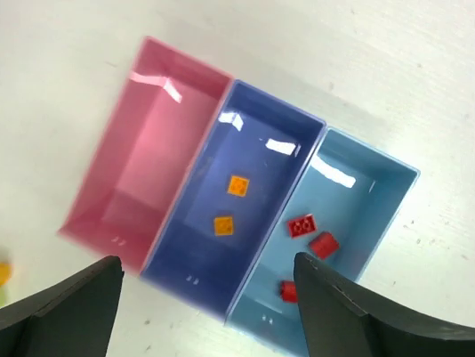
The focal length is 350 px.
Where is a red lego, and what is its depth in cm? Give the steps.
Pixel: (303, 224)
Edges: (289, 229), (314, 222)
Size in the image = √((314 − 289)² + (229 − 222)²) = 26 px
Real size ≈ 2.3 cm
Depth = focal length × real size / size in the image = 350 × 2.3 / 26 = 31.0 cm
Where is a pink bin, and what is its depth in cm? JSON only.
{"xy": [169, 104], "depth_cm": 32.6}
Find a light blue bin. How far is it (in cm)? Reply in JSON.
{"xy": [353, 187], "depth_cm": 31.7}
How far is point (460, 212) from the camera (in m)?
0.316
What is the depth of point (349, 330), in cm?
8.7
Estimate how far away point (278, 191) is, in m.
0.319
